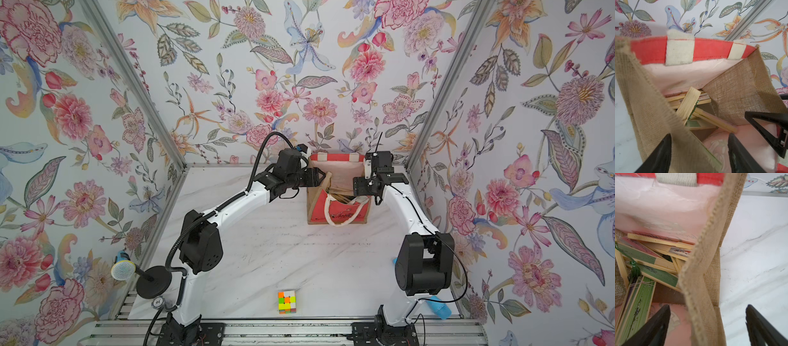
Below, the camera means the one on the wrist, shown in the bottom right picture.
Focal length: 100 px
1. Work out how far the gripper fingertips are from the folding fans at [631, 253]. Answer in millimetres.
About 174 millimetres
